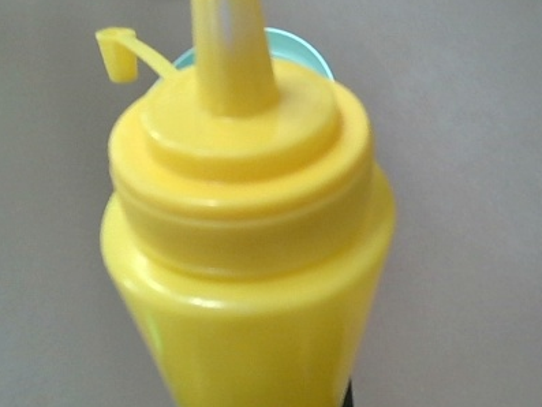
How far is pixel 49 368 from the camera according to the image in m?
0.471

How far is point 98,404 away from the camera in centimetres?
43.5

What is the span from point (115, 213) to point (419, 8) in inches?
15.82

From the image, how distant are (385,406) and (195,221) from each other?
0.309 m

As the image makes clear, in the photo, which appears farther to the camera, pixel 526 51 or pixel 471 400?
pixel 526 51

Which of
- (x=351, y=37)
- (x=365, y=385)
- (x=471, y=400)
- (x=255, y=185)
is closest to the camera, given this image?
(x=255, y=185)

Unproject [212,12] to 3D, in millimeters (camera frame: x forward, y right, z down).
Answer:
(66, -7, -23)

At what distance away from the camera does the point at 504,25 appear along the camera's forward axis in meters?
0.379

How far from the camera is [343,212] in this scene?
0.069 meters

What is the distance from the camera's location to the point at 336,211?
68mm

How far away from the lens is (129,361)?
0.436m

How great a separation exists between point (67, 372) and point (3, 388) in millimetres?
73

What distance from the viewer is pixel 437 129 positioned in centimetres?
37.7

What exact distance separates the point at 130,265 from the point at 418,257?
0.307 metres

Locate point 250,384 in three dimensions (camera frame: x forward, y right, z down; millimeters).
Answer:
(79, -3, 27)

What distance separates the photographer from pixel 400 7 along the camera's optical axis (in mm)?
426

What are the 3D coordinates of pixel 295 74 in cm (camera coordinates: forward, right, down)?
(7.4, 0.4, -1.8)

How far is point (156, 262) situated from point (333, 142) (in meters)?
0.028

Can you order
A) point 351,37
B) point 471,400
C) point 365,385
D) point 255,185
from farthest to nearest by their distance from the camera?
point 351,37 > point 365,385 > point 471,400 > point 255,185

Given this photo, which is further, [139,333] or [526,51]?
[139,333]

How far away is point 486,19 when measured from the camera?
386 millimetres

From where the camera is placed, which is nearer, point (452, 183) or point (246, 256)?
point (246, 256)

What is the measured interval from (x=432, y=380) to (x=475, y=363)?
0.096ft
